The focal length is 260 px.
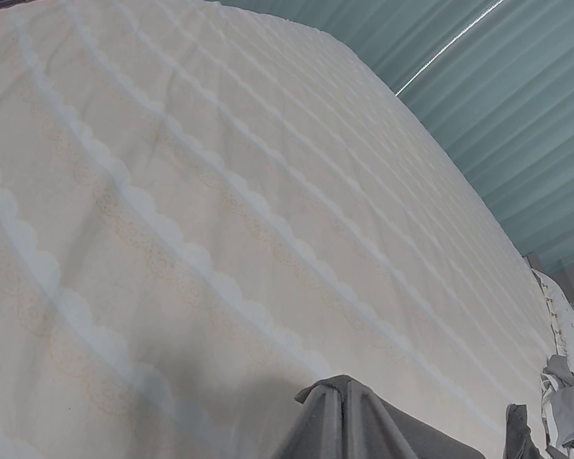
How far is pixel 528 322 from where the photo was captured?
0.542 m

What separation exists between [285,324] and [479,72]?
4.791 ft

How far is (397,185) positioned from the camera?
439 mm

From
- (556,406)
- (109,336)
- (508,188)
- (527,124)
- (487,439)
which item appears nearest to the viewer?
(109,336)

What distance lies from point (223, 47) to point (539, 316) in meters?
1.258

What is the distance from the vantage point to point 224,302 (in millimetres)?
172

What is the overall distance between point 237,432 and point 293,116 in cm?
37.0

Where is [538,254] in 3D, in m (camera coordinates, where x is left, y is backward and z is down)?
(-1.619, -1.194, 0.131)

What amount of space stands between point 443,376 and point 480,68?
4.608 feet

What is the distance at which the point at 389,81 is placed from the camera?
120.7 centimetres

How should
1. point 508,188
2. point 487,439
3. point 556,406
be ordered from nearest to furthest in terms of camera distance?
point 487,439 < point 556,406 < point 508,188

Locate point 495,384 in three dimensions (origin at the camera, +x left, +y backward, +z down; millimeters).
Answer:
(-329, -286, 249)

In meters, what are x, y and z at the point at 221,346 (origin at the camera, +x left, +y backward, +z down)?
(0.043, -0.154, 0.072)

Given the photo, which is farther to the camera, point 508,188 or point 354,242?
point 508,188

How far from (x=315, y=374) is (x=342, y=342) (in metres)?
0.040

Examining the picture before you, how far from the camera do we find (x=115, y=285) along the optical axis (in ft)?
0.465

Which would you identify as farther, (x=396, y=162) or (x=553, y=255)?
(x=553, y=255)

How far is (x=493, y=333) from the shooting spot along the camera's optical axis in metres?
0.367

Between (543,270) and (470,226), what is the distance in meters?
1.293

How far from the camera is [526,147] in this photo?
969 mm

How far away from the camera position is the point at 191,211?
0.198 meters

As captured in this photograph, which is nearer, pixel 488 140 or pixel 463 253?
pixel 463 253

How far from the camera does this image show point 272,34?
1.781 ft
